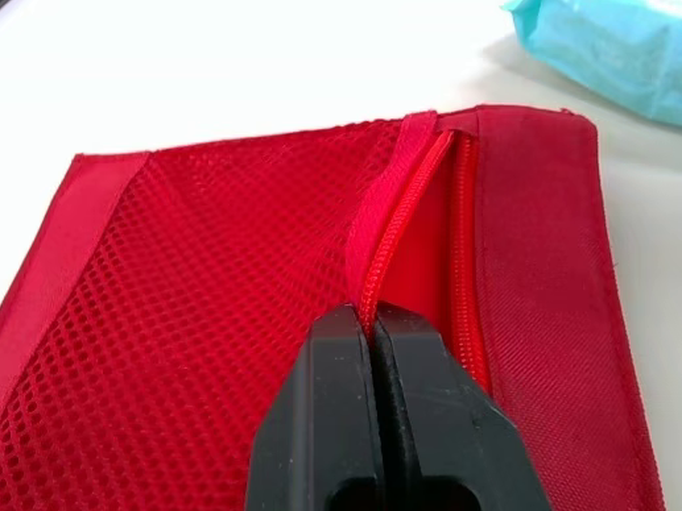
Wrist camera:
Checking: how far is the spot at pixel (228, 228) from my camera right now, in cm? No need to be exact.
14 cm
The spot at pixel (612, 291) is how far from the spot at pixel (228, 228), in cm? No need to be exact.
10 cm
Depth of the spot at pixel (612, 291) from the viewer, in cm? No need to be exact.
12 cm
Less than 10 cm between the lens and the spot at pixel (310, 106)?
no
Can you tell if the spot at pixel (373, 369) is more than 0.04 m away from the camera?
yes
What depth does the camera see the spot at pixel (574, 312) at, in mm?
115 mm
